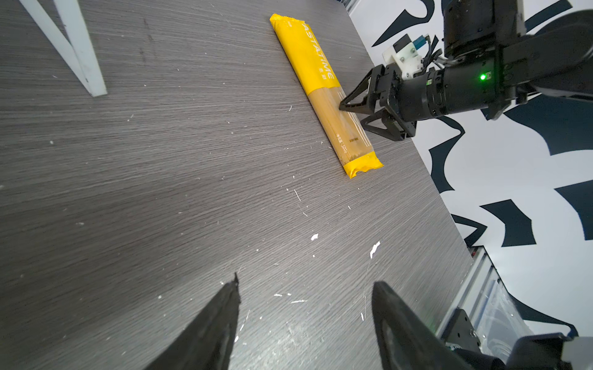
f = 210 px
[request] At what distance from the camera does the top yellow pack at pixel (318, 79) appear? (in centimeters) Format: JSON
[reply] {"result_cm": 36}
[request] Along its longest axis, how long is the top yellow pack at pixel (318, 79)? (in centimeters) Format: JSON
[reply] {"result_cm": 29}
